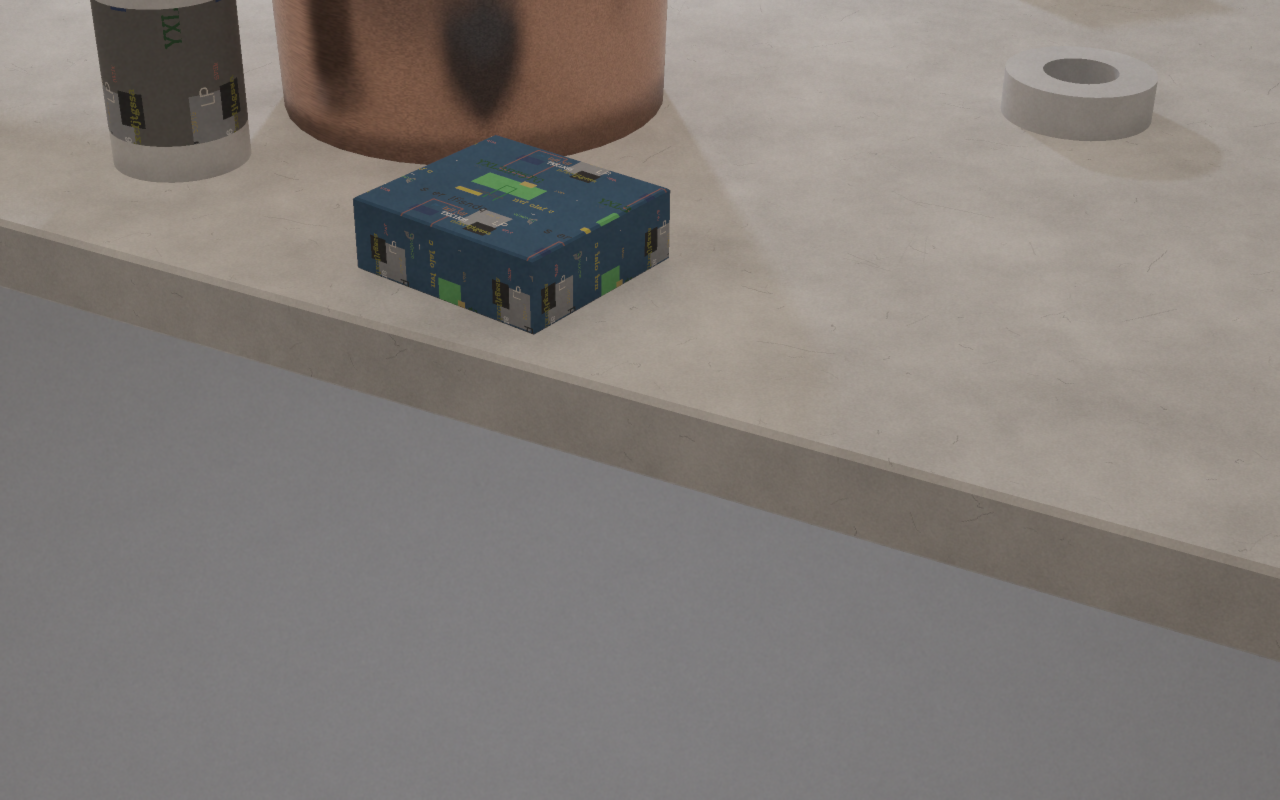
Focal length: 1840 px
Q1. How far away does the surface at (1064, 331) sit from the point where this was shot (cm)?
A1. 61.7 cm

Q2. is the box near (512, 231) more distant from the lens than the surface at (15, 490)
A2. no

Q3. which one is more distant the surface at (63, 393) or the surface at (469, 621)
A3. the surface at (63, 393)

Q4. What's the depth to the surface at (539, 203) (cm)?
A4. 63.6 cm

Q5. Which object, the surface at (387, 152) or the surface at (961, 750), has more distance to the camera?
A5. the surface at (961, 750)

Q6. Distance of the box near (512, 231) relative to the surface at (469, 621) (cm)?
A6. 124.0 cm

